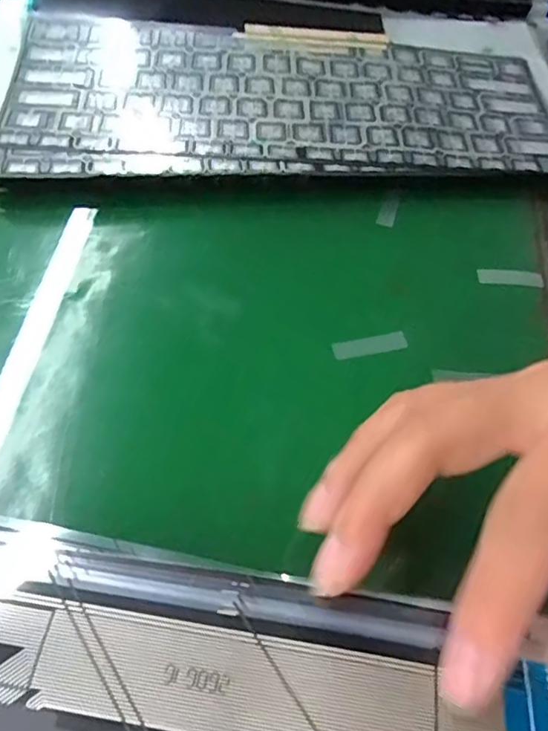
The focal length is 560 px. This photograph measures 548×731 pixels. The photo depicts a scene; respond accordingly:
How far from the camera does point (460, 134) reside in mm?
300

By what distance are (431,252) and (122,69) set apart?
187 millimetres

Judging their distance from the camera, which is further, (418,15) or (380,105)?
(418,15)

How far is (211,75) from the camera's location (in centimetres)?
30.2

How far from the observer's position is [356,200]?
0.275 m

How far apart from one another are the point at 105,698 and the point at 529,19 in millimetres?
430

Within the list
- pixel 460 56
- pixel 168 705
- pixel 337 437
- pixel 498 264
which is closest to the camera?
pixel 168 705

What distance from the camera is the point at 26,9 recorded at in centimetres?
30.8

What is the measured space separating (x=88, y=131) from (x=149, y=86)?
0.045 metres

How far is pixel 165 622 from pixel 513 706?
0.086m

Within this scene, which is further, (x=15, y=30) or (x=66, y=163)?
(x=15, y=30)

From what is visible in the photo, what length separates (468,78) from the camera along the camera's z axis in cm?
32.7

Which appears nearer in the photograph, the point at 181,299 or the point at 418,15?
the point at 181,299

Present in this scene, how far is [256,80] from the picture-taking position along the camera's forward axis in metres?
0.303

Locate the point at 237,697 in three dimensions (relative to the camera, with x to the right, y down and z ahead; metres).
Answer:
(-0.008, 0.079, 0.134)

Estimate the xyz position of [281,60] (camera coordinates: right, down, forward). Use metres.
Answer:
(0.004, -0.169, 0.312)

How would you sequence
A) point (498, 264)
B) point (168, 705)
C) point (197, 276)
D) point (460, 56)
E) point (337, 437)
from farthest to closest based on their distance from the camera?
point (460, 56) > point (498, 264) > point (197, 276) > point (337, 437) > point (168, 705)

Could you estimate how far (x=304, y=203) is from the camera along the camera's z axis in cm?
27.0

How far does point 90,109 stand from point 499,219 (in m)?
0.211

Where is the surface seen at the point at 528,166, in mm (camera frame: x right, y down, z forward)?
(133, -104, 292)

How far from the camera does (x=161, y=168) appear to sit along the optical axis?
0.862 ft

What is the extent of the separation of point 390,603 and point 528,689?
37 mm

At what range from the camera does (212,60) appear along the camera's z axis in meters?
0.307
